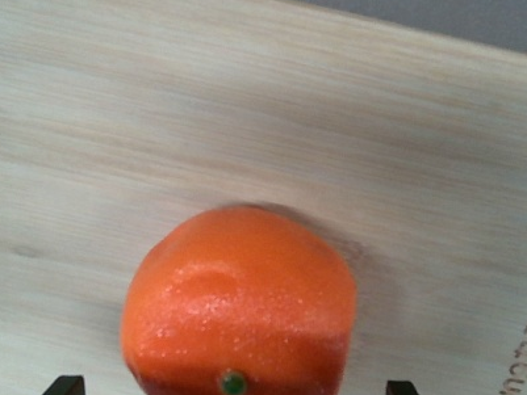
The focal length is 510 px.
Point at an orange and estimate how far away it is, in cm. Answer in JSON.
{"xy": [239, 307], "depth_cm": 14.1}
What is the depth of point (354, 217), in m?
0.181
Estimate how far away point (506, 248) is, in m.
0.180
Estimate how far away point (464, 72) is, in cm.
16.2
